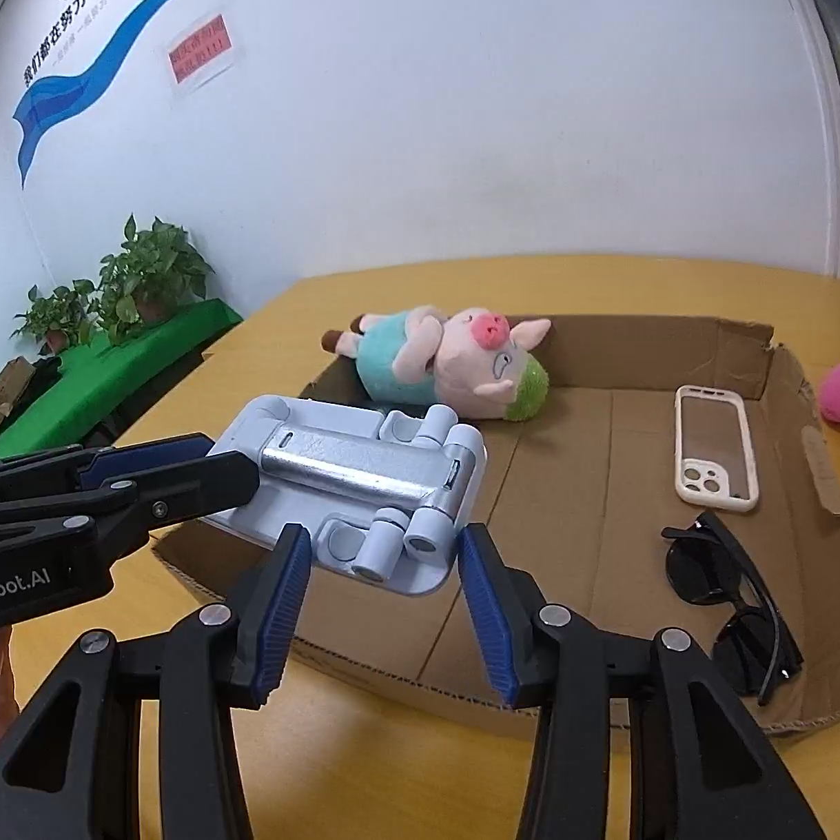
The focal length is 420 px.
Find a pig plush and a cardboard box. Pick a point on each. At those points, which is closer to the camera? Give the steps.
Pig plush: pixel (470, 362), depth ≈ 34.1 cm
Cardboard box: pixel (578, 499), depth ≈ 29.4 cm
Compare the depths: 29.4 < 34.1
Closer: cardboard box
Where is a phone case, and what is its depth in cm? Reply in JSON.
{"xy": [716, 462], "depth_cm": 26.6}
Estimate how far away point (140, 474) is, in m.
0.11
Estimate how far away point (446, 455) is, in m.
0.13
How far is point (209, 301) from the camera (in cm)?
123.8
